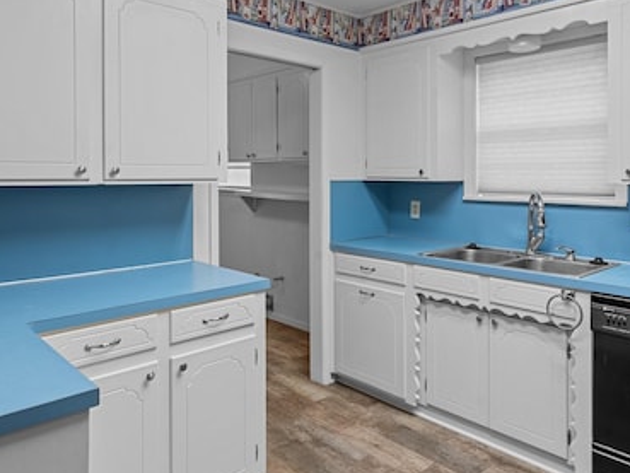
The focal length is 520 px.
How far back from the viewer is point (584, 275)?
2.42 metres

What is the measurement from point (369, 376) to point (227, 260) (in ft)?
8.17

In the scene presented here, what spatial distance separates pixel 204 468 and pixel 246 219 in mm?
3253

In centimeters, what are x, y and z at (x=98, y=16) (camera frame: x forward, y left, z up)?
(194, 84, 86)

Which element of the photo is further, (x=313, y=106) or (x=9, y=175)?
(x=313, y=106)

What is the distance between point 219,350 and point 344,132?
190 centimetres

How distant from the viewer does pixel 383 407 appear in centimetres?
326

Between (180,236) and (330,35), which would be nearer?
(180,236)

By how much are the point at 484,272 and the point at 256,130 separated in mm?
2326

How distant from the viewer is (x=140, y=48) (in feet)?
6.78

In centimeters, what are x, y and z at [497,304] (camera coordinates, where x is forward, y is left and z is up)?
(265, -90, -33)

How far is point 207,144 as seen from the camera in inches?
91.1

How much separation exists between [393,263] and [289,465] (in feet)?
3.96

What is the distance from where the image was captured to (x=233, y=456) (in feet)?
7.24

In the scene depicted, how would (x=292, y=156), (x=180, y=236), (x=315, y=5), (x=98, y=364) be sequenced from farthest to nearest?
(x=292, y=156) > (x=315, y=5) > (x=180, y=236) > (x=98, y=364)

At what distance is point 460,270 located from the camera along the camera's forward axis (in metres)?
2.77

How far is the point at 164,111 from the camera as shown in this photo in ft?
7.10

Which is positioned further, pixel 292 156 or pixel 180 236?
pixel 292 156

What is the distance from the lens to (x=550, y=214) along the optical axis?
2.98m

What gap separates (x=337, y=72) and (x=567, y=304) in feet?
6.52

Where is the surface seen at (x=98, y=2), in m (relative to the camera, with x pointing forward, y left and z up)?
(1.94, 0.84, 0.91)

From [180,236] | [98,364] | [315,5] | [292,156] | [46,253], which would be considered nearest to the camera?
[98,364]

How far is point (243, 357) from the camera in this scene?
221cm
